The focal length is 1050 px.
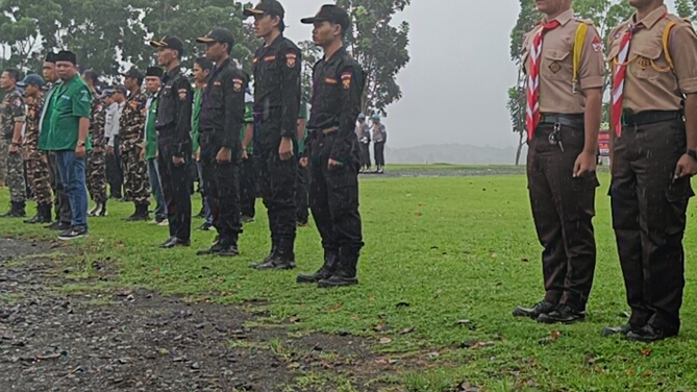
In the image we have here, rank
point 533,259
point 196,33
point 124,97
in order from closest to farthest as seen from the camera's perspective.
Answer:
point 533,259 < point 124,97 < point 196,33

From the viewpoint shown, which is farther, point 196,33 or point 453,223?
point 196,33

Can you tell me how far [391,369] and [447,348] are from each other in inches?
20.6

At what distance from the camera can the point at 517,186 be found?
24.9 meters

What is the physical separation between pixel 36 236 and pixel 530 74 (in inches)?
311

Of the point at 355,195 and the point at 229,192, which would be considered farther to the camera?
the point at 229,192

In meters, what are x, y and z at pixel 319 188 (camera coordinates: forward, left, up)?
(8.20, 0.23, 0.06)

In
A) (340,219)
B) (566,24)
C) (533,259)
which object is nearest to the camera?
(566,24)

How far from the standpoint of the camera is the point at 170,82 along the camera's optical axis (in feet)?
37.7

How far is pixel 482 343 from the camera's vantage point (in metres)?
5.67

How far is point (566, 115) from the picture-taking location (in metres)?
6.35

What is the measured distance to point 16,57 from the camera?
56.1 metres

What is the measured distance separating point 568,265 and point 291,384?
220 centimetres

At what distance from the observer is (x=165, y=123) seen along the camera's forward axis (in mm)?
11282

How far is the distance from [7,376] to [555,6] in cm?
380

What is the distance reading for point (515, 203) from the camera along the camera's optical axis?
17604 mm

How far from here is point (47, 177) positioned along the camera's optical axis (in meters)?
14.2

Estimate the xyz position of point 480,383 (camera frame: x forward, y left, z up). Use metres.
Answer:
(4.77, -0.60, -0.85)

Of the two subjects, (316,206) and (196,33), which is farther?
(196,33)

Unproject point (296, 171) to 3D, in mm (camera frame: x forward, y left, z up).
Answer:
(9409, 466, 219)

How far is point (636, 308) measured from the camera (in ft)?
19.0

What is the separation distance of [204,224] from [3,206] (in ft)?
21.9

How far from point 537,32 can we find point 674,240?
162 cm
